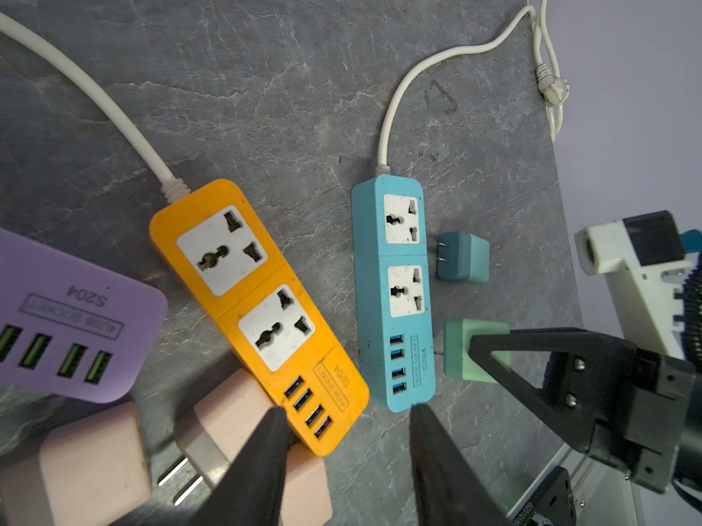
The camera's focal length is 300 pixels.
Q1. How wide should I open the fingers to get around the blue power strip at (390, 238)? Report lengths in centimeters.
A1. 5.7 centimeters.

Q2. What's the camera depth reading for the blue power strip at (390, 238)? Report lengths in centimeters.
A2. 21.9 centimeters.

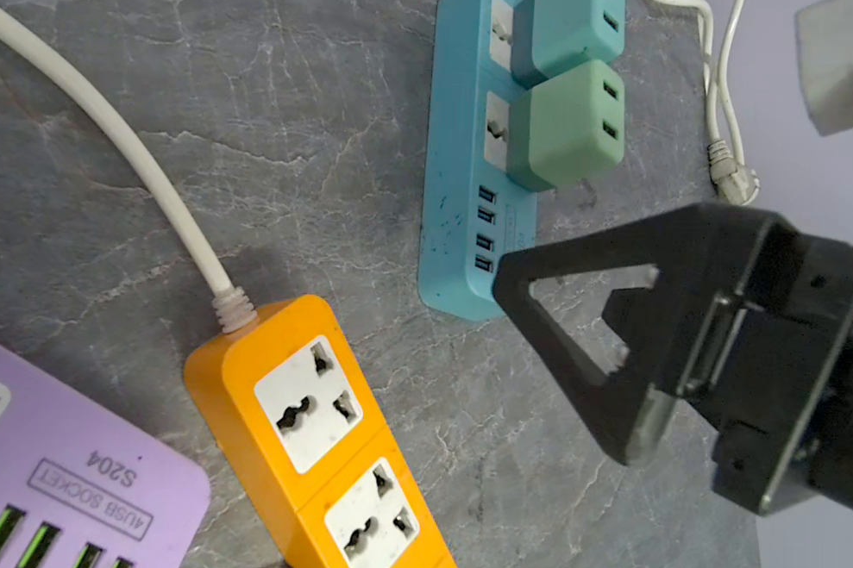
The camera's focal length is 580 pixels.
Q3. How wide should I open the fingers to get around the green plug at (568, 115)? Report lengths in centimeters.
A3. 5.0 centimeters.

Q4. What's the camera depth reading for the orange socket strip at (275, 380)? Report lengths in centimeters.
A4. 19.3 centimeters.

